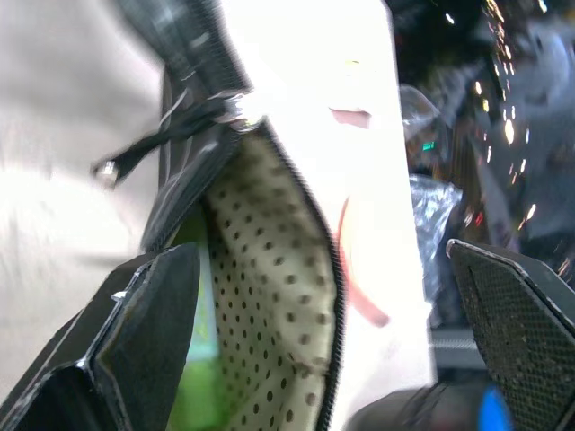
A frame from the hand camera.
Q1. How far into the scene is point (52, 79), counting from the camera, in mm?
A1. 182mm.

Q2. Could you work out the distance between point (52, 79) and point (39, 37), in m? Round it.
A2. About 0.02m, straight-line.

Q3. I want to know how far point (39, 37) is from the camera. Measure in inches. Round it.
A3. That's 7in.

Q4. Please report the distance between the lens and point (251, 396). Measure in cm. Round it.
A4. About 13cm.

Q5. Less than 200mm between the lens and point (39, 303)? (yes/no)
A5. Yes

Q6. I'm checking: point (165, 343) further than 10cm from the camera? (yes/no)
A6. No

